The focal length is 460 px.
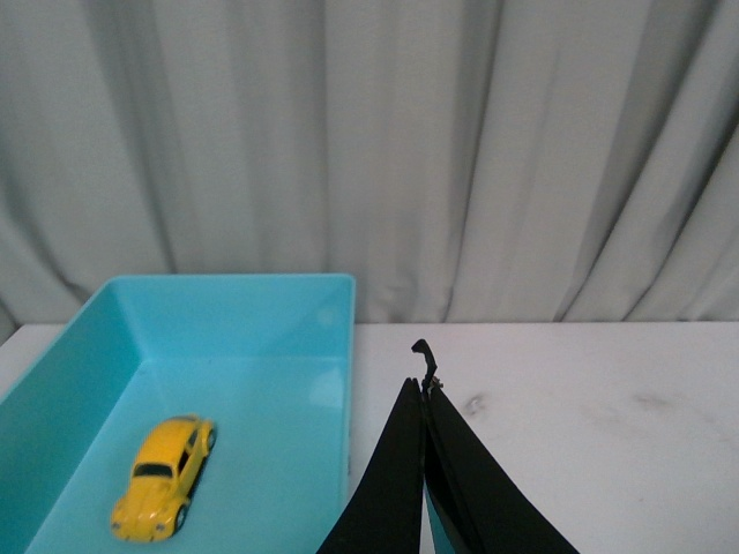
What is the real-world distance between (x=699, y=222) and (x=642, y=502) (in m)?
0.277

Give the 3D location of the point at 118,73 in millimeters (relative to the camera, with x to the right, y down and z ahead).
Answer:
(-202, -170, 368)

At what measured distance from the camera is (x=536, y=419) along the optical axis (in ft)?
1.444

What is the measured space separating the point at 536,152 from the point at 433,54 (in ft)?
0.418

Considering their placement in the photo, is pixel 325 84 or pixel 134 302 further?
pixel 134 302

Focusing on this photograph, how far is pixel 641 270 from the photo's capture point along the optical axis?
50.8cm

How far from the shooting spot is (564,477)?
1.282 ft

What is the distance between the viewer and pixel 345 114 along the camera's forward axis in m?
0.390

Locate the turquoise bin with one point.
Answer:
(289, 323)

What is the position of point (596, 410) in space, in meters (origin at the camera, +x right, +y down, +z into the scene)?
(0.224, 0.125, 0.451)

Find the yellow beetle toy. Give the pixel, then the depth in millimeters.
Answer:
[163, 479], 329 millimeters

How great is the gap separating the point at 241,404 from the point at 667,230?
0.468 m

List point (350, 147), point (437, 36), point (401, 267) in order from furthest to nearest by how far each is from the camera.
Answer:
1. point (401, 267)
2. point (350, 147)
3. point (437, 36)

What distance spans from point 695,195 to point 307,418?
1.450ft

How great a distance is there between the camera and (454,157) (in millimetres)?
426

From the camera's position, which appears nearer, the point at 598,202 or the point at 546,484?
the point at 546,484

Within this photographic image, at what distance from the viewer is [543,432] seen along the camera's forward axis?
0.428 m

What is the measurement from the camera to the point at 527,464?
1.313 ft

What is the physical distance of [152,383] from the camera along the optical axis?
46.8 cm
